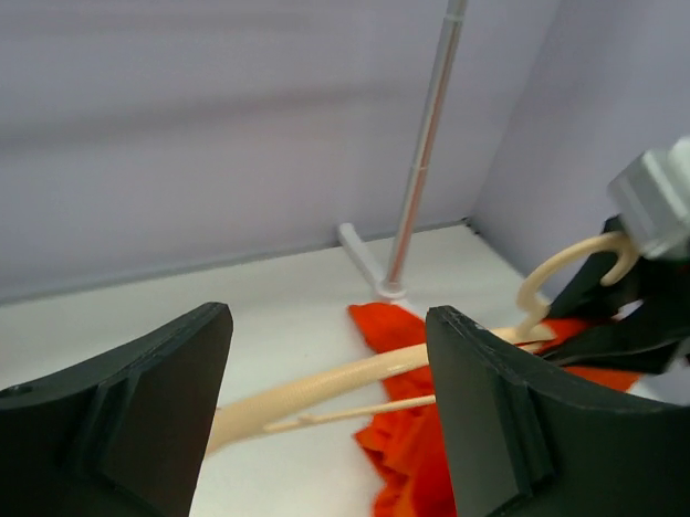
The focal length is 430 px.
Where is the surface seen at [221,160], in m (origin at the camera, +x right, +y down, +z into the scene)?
(-0.184, -0.146, 0.645)

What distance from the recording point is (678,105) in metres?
0.618

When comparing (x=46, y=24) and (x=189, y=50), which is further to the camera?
(x=189, y=50)

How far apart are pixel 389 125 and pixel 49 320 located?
0.604m

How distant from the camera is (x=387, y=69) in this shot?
68.0 cm

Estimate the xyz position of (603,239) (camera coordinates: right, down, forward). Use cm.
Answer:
(13.7, -1.0, 22.7)

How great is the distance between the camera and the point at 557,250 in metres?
0.829

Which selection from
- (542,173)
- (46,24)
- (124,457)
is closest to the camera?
(124,457)

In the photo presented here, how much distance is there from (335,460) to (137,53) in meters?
0.537

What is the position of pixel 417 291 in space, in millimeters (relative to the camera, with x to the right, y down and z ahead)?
(128, 58, 768)

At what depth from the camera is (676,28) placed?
0.607 metres

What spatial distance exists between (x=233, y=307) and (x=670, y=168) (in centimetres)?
58.9

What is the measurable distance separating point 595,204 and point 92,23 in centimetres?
78.7

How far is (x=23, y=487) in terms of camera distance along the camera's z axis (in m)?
0.058

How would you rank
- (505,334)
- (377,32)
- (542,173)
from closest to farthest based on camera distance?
(505,334) < (377,32) < (542,173)

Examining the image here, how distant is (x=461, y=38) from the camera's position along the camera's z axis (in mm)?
707

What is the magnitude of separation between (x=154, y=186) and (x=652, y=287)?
60.0 centimetres

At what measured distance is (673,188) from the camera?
0.173 meters

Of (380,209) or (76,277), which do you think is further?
(380,209)

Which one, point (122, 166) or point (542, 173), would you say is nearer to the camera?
point (122, 166)

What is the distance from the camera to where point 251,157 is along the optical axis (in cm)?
66.5

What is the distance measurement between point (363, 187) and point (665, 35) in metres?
0.502

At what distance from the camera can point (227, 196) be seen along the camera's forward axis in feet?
2.255
